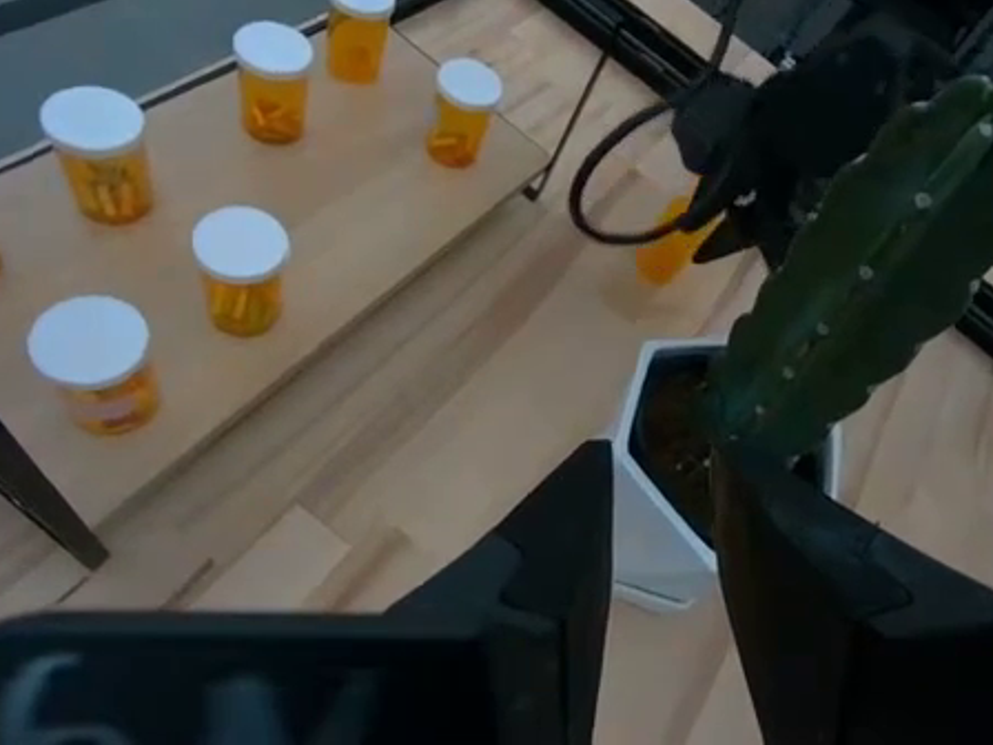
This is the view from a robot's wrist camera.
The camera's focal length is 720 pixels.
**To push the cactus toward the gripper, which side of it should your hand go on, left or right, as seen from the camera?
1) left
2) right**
2

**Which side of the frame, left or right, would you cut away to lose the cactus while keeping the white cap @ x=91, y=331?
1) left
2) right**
2

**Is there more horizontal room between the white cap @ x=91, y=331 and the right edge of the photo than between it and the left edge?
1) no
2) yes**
2

